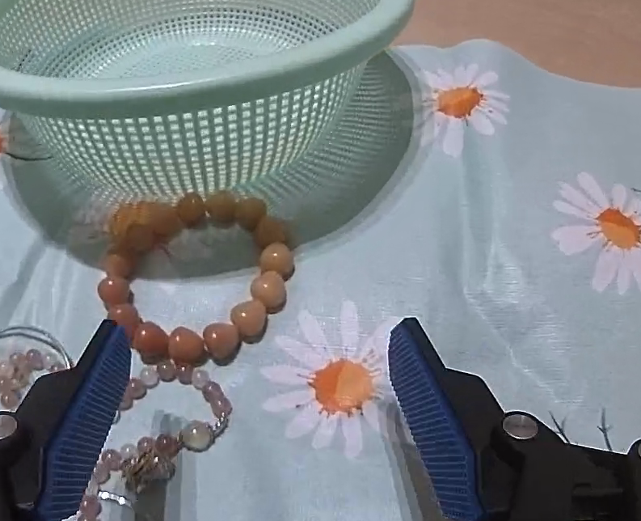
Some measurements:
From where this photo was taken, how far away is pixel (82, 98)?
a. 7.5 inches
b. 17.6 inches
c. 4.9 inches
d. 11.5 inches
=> c
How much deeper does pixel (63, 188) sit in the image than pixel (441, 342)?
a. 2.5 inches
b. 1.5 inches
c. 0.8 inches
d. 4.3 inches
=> b
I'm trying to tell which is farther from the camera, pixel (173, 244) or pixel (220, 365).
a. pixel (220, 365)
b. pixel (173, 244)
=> b
